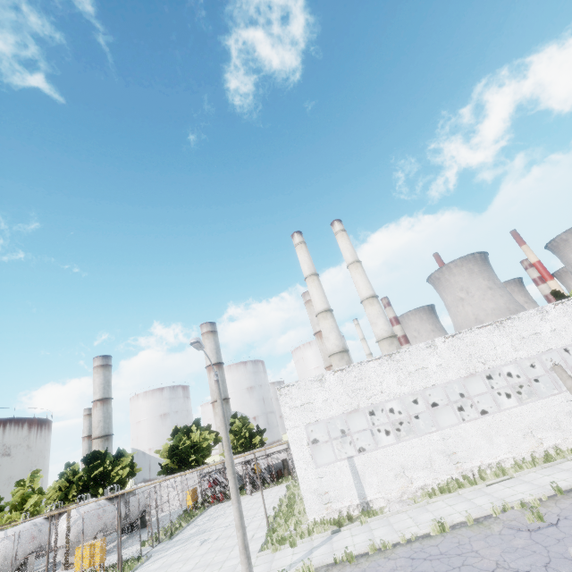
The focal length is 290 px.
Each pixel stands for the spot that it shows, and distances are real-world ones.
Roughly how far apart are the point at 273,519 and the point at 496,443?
15.3 meters

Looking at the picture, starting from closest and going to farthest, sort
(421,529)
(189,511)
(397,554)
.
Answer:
(397,554) < (421,529) < (189,511)

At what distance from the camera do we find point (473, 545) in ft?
33.8

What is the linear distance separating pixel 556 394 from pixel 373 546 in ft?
49.2

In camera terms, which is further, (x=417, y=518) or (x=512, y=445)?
(x=512, y=445)

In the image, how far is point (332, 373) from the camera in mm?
19750

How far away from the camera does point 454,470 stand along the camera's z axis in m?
16.8

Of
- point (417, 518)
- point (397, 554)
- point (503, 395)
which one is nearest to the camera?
point (397, 554)

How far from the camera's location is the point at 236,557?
51.2 ft

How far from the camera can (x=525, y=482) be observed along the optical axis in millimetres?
14023

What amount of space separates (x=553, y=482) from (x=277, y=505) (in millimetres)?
18553

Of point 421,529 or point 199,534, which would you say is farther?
point 199,534

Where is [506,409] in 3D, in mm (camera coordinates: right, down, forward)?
(13673, 7682, 17750)

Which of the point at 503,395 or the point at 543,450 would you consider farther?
the point at 503,395

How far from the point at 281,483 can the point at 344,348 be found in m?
17.6

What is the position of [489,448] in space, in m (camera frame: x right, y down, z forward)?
(12.10, 9.65, 17.02)

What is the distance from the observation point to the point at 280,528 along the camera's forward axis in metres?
17.0

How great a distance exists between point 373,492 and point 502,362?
11.8 metres

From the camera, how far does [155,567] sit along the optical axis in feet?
58.0

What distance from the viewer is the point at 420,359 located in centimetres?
1945

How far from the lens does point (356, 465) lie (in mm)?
17438

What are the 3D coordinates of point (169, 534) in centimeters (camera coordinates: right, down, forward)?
(-1012, 2152, 2481)

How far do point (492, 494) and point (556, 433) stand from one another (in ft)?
22.9
